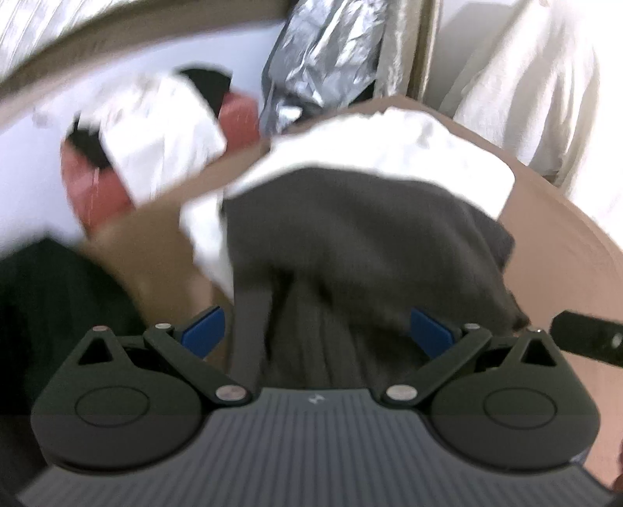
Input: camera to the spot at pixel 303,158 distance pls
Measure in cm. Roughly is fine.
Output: 44 cm.
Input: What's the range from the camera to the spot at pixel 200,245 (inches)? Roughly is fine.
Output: 14 in.
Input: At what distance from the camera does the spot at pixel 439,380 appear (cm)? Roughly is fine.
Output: 7 cm.
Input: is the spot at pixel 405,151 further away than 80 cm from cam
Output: Nope.
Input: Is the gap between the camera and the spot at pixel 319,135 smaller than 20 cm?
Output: Nope.
